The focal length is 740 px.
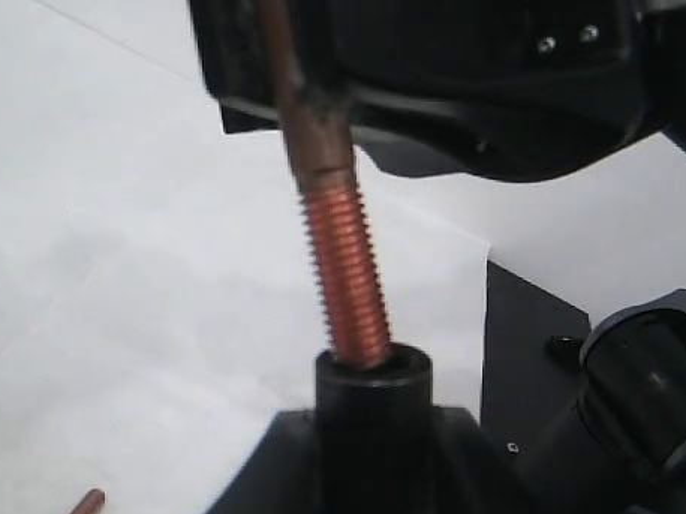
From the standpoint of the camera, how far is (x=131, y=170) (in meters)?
0.595

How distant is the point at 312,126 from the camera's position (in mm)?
104

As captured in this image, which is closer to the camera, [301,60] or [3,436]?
[301,60]

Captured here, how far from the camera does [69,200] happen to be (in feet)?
1.746

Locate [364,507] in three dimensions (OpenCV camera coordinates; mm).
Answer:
(3, 35, 103)

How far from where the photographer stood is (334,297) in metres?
0.104

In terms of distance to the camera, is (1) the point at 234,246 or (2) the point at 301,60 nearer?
(2) the point at 301,60

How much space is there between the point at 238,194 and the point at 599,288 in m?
0.381

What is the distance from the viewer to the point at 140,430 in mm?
407

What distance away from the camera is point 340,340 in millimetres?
105

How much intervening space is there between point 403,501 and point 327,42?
0.065 m

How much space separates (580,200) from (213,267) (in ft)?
1.217

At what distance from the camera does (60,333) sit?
17.16 inches

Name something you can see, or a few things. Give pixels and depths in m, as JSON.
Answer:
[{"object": "black sleeve", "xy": [375, 472], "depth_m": 0.102}]

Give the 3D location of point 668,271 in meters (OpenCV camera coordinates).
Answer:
(0.322, 0.015, 0.727)

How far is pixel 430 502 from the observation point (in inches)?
4.15

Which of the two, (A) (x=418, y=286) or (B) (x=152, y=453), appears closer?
(B) (x=152, y=453)

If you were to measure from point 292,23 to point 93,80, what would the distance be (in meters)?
0.626
